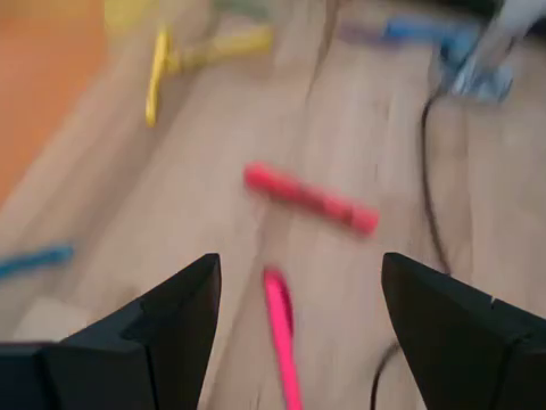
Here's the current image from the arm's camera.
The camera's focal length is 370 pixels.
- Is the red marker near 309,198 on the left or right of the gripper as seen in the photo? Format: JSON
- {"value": "right"}
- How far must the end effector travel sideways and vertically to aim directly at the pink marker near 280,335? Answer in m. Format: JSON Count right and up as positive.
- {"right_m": -0.004, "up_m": -0.118}
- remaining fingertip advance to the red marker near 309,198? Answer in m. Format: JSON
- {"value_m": 0.202}
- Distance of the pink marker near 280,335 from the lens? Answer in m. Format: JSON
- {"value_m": 0.261}
